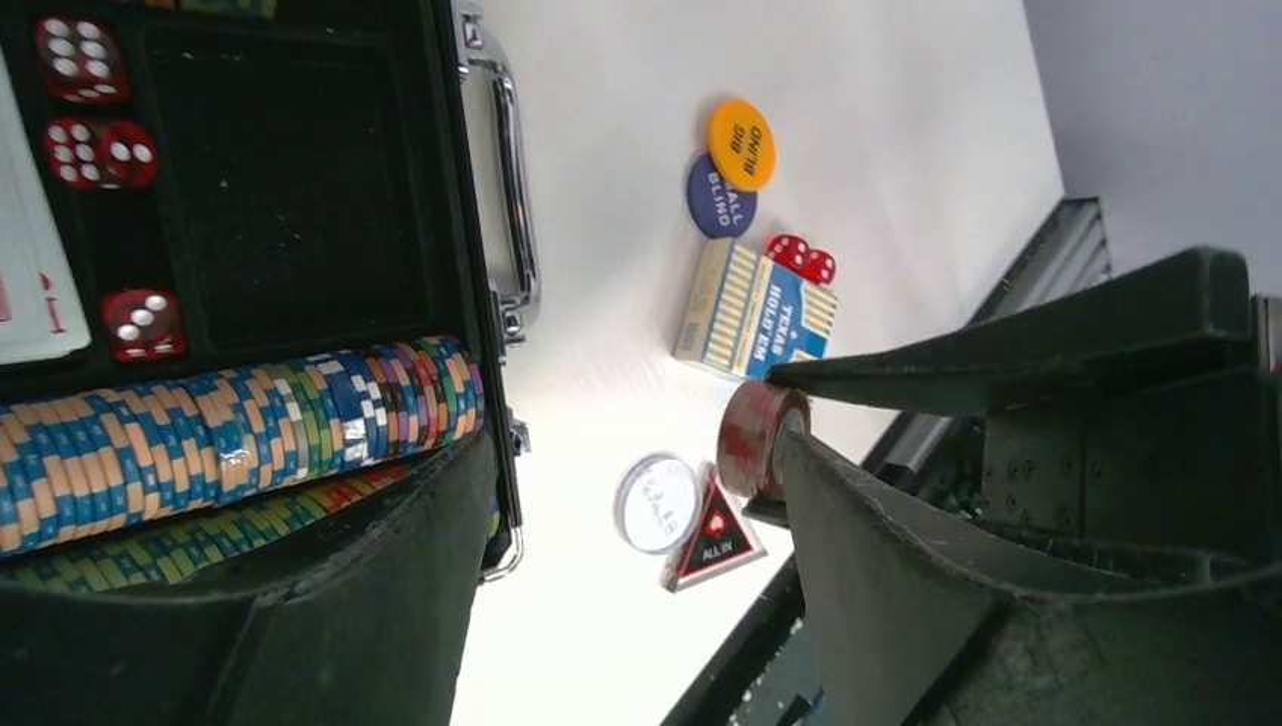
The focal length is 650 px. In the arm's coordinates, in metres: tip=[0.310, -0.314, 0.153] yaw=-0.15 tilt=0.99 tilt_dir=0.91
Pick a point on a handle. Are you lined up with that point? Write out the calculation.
Handle: at (483, 53)
Going straight down, the gripper lands at: (477, 403)
Error right in the image ≈ 0.011 m
Error up in the image ≈ 0.126 m
Image right, in the arm's axes = (cos(yaw), sin(yaw)) = (cos(-0.15), sin(-0.15)) = (0.989, -0.149)
Image up, in the arm's axes = (-sin(yaw), cos(yaw)) = (0.149, 0.989)
Move = error right · image right + error up · image up = 0.011 · (0.989, -0.149) + 0.126 · (0.149, 0.989) = (0.030, 0.123) m
New position = tip + move = (0.310, -0.314) + (0.030, 0.123) = (0.340, -0.191) m
Length of the move = √(0.030² + 0.123²) = 0.127 m
Lined up (within 0.02 m)? 0.127 ≥ 0.02, so no
